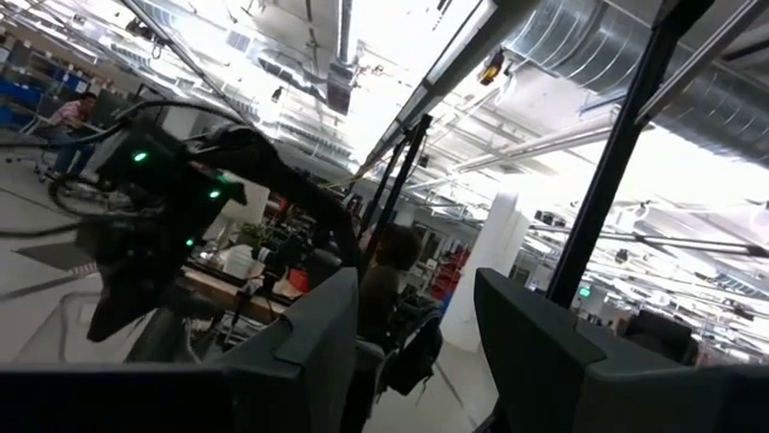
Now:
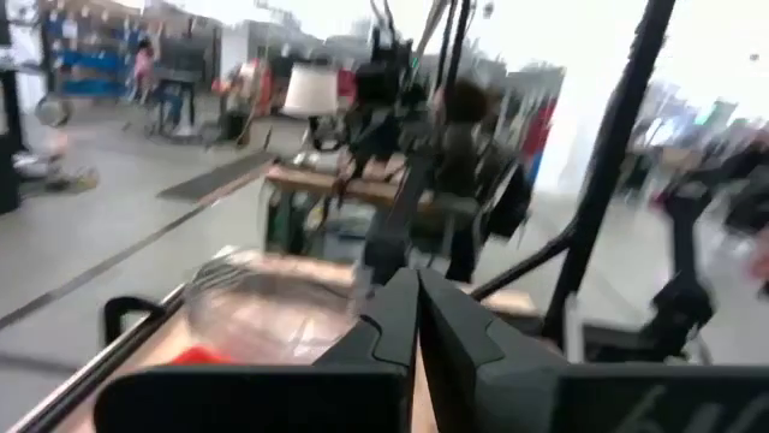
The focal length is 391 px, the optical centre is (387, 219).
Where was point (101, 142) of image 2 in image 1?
out of view
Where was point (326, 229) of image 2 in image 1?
[214, 334]
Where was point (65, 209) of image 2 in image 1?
out of view
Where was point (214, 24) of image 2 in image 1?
[167, 96]
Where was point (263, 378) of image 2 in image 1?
on the gripper
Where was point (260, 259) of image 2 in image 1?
hidden
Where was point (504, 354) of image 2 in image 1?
on the gripper
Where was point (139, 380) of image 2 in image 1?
on the gripper
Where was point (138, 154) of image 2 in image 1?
[19, 196]
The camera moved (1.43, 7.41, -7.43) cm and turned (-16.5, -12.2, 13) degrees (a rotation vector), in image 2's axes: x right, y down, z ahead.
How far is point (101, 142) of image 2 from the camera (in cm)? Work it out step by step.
Same point in image 1: out of view, so can't triangulate
Depth by eye ≈ 483.6 cm
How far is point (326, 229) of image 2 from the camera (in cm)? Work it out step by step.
Same point in image 1: (214, 334)
Lens distortion: small
Without the rotation = (214, 334) rotated by (16.5, 12.2, -13) degrees = (326, 238)
Shift in y = 238 − 229 = 9 px, too small to triangulate
Depth by eye ≈ 240.0 cm
